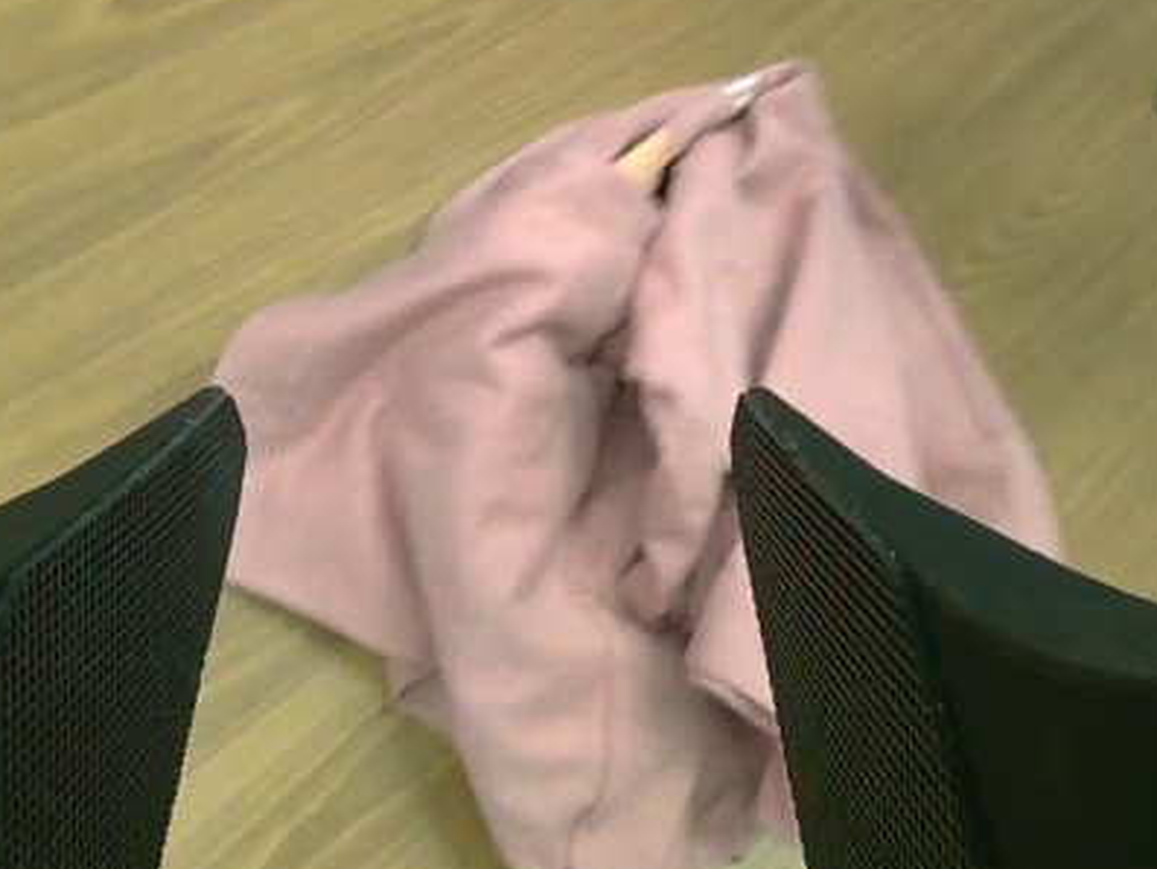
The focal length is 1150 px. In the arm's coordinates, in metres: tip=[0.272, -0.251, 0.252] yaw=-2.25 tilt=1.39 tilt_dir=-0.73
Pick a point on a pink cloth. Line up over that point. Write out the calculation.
Pink cloth: pixel (485, 494)
Where the gripper would land: (327, 700)
Offset right in the image ≈ 0.034 m
Offset up in the image ≈ 0.044 m
Image right, in the arm's axes = (cos(yaw), sin(yaw)) = (cos(-2.25), sin(-2.25)) = (-0.628, -0.778)
Image up, in the arm's axes = (-sin(yaw), cos(yaw)) = (0.778, -0.628)
Move = offset right · image right + offset up · image up = 0.034 · (-0.628, -0.778) + 0.044 · (0.778, -0.628) = (0.013, -0.054) m
New position = tip + move = (0.272, -0.251) + (0.013, -0.054) = (0.285, -0.305) m
Length of the move = √(0.013² + (-0.054)²) = 0.056 m
Already lined up (within 0.02 m)? 0.056 ≥ 0.02, so no
